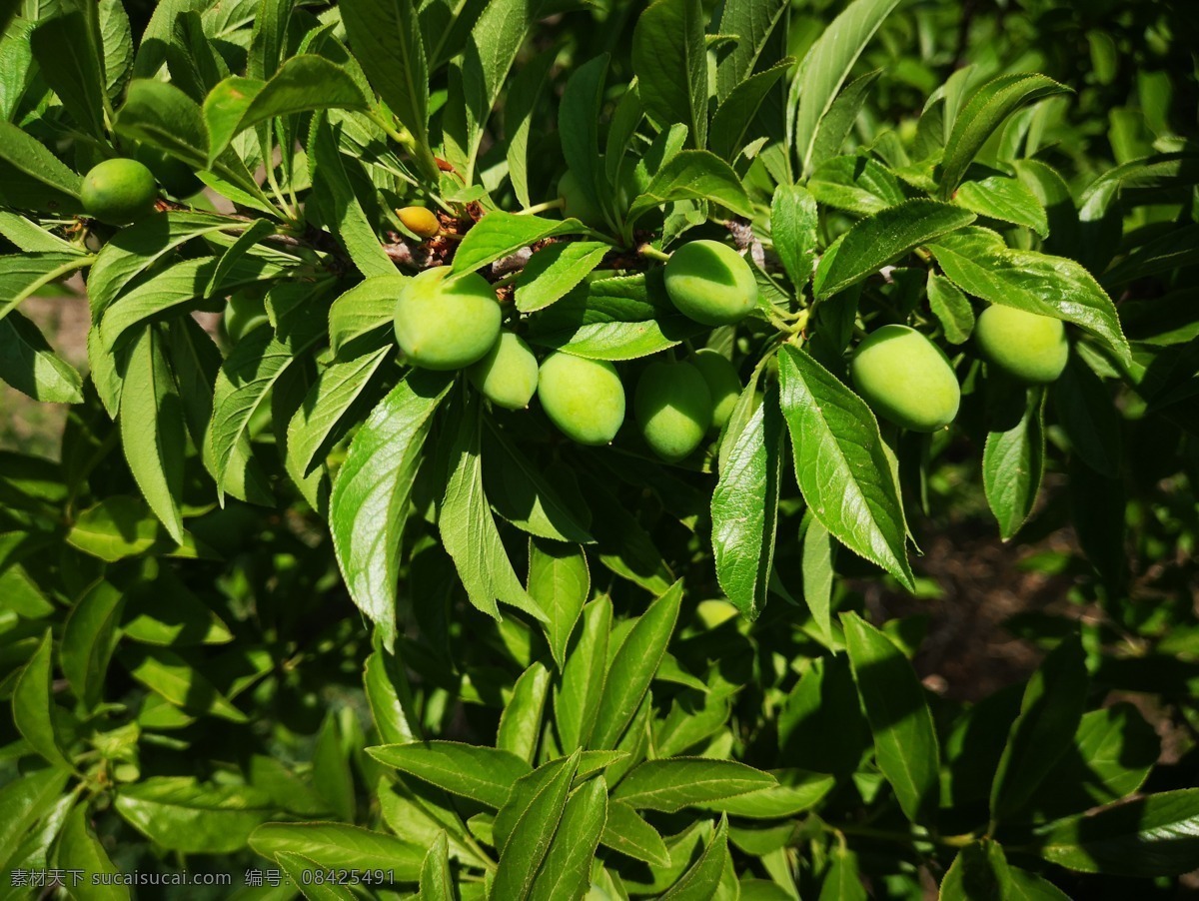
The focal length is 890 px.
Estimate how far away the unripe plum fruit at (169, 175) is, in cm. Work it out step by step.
Opposite edges: (142, 144), (193, 195)
Real span ≈ 2.1 cm
Apparent span = sqrt((193 - 142)^2 + (195 - 144)^2) = 72 px
Distance = focal length * real span / apparent span = 890 * 2.1 / 72 = 26.0 cm
